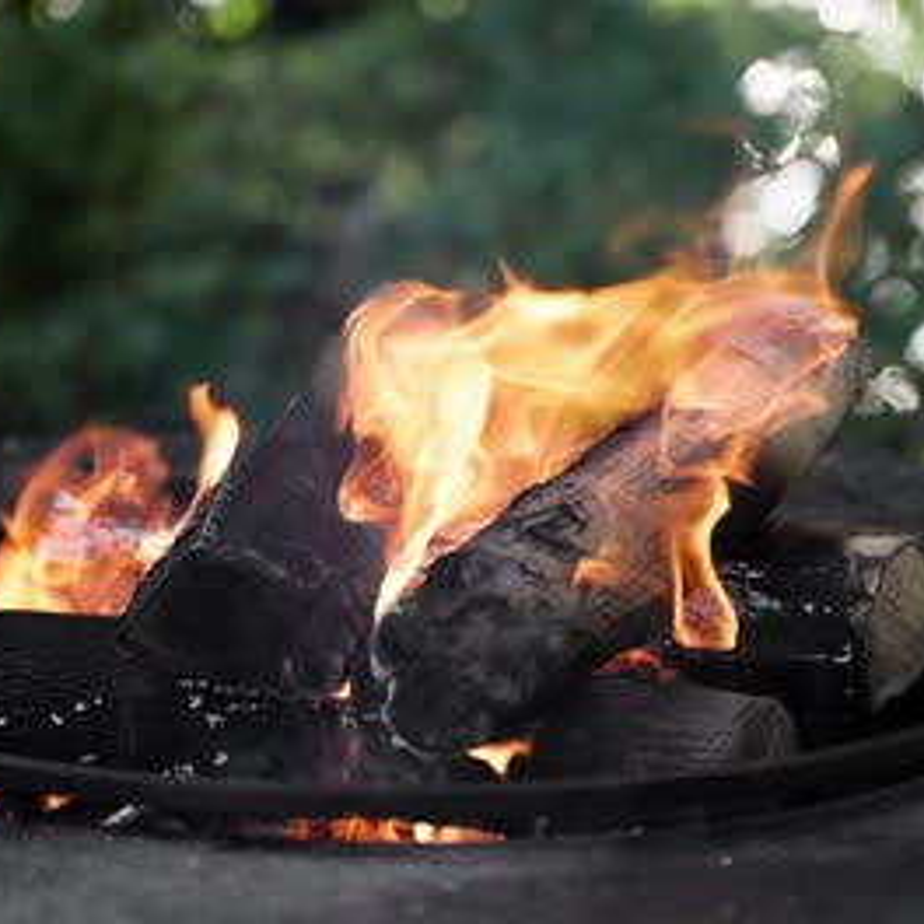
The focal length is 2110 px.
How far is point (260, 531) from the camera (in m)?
2.287
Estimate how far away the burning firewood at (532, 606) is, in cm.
212.9
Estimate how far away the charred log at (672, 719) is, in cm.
211.3
